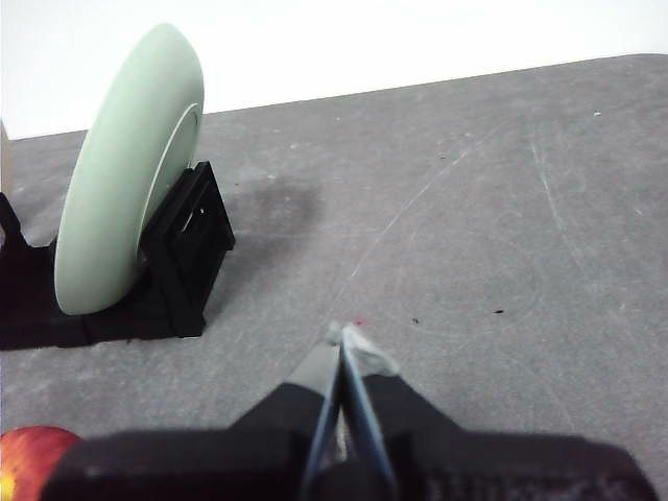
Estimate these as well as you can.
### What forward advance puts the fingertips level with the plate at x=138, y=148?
0.113 meters in the pointing direction.

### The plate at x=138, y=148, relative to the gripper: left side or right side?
My answer: left.

